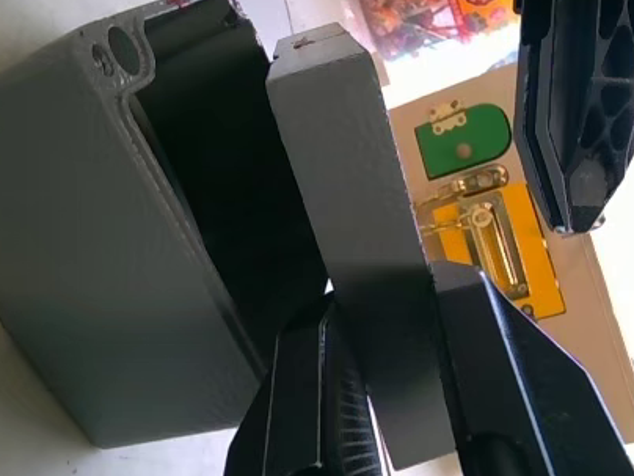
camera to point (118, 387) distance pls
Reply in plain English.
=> Looking through the camera, point (118, 387) is about 10.9 cm away.
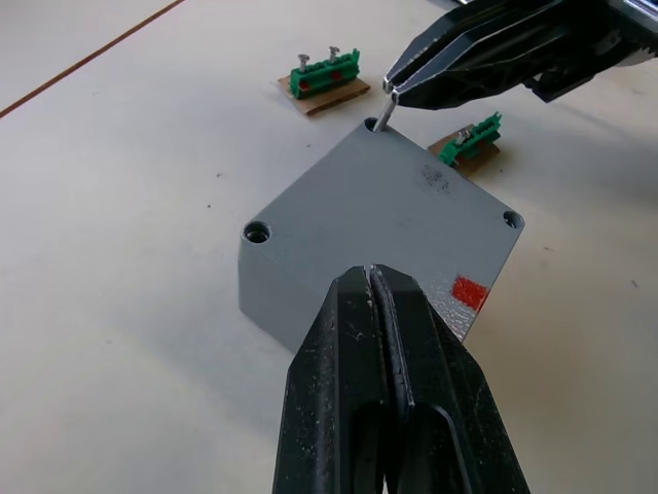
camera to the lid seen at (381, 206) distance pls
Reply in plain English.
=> Looking through the camera, the lid seen at (381, 206) is about 13.8 cm away.
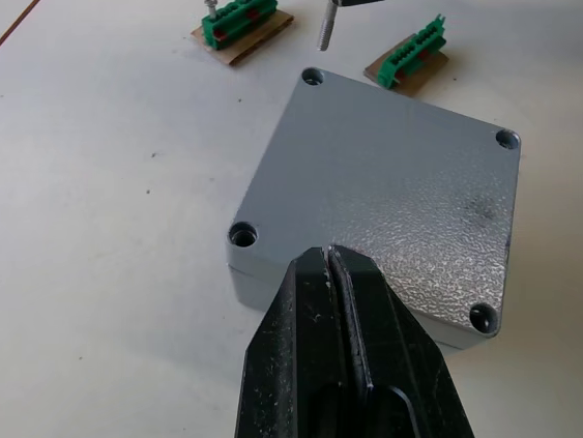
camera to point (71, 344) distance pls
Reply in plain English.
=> Looking through the camera, point (71, 344) is about 14.5 cm away.
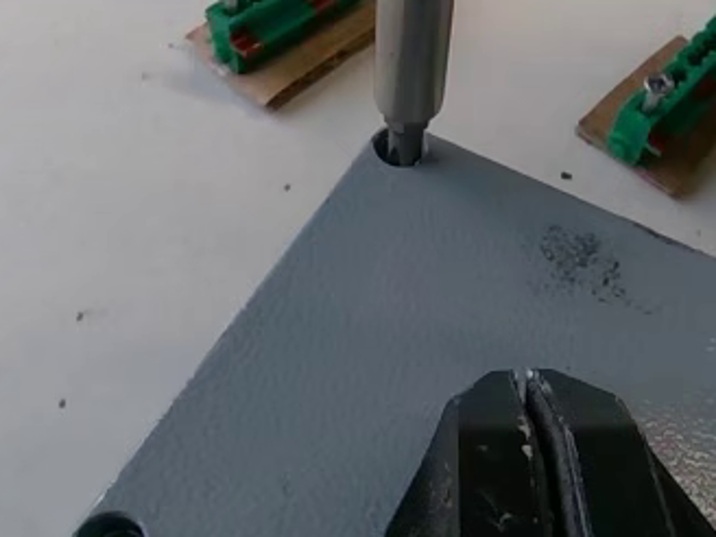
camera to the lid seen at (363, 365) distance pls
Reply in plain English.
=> Looking through the camera, the lid seen at (363, 365) is about 10.4 cm away.
